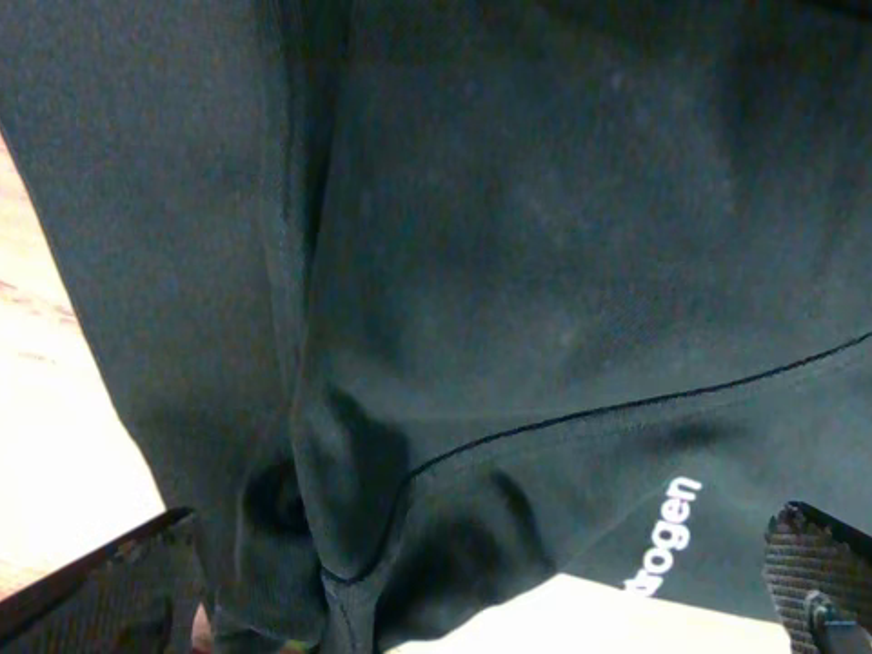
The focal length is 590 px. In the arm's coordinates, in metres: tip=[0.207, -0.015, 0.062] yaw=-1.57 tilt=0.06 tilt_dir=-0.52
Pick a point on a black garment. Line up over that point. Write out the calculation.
Black garment: pixel (516, 257)
Spot straight below the gripper: (478, 360)
Error right in the image ≈ 0.010 m
Error up in the image ≈ 0.026 m
Image right, in the arm's axes = (cos(yaw), sin(yaw)) = (cos(-1.57), sin(-1.57)) = (0.001, -1.000)
Image up, in the arm's axes = (-sin(yaw), cos(yaw)) = (1.000, 0.001)
Move = error right × image right + error up × image up = 0.010 × (0.001, -1.000) + 0.026 × (1.000, 0.001) = (0.026, -0.010) m
Target = tip + move = (0.207, -0.015) + (0.026, -0.010) = (0.233, -0.025) m
Distance to move = √(0.026² + (-0.010)²) = 0.028 m
Lined up before the move (within 0.02 m)? 0.028 ≥ 0.02, so no
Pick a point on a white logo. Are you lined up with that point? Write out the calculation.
White logo: pixel (671, 533)
Spot straight below the gripper: (478, 360)
Error right in the image ≈ 0.060 m
Error up in the image ≈ -0.061 m
Image right, in the arm's axes = (cos(yaw), sin(yaw)) = (cos(-1.57), sin(-1.57)) = (0.001, -1.000)
Image up, in the arm's axes = (-sin(yaw), cos(yaw)) = (1.000, 0.001)
Move = error right × image right + error up × image up = 0.060 × (0.001, -1.000) + (-0.061) × (1.000, 0.001) = (-0.061, -0.060) m
Target = tip + move = (0.207, -0.015) + (-0.061, -0.060) = (0.146, -0.075) m
Distance to move = √((-0.061)² + (-0.060)²) = 0.086 m
Lined up (within 0.02 m)? 0.086 ≥ 0.02, so no
